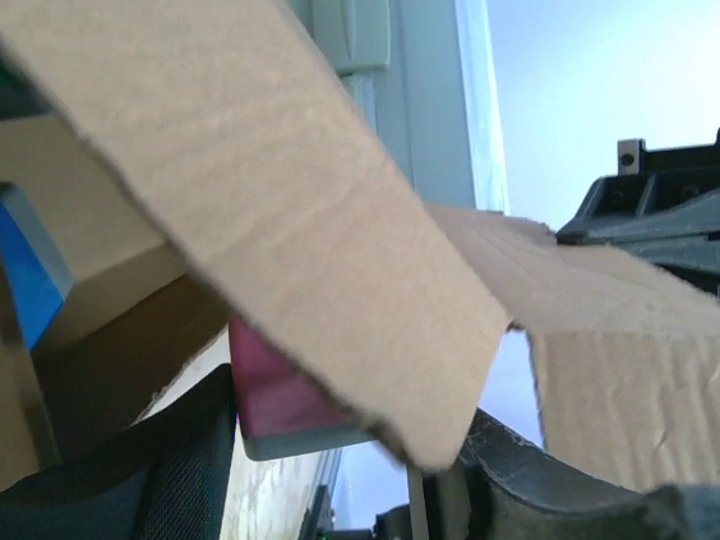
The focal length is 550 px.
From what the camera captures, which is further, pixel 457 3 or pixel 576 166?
pixel 576 166

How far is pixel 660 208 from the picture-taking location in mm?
251

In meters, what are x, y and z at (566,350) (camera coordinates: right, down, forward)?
(0.036, 0.014, 0.094)

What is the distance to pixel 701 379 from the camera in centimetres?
9.2

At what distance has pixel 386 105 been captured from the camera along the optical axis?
0.432 metres

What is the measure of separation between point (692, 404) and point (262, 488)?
1.388 feet

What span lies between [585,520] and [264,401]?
8.5 centimetres

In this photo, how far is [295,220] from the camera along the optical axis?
8.7cm

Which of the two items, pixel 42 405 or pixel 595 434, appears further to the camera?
pixel 42 405

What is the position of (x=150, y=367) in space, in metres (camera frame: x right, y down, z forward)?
(-0.074, 0.034, 0.191)

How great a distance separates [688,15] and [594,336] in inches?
32.18

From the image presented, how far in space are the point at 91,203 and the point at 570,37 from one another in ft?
2.308

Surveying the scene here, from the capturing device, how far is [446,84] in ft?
1.410

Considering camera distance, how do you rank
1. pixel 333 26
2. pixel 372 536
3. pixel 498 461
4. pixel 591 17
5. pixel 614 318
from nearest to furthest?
1. pixel 498 461
2. pixel 614 318
3. pixel 333 26
4. pixel 372 536
5. pixel 591 17

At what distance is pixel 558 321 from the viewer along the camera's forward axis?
0.338 ft

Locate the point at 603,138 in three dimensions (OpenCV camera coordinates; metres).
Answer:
(0.337, -0.182, 0.761)

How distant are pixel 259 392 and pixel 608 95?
30.52 inches

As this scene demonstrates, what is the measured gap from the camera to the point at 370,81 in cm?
42.0

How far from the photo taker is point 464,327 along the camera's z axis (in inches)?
3.64

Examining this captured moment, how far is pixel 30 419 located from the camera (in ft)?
0.363

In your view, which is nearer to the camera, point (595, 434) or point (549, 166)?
point (595, 434)

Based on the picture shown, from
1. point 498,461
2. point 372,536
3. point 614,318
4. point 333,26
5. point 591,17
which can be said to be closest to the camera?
point 498,461
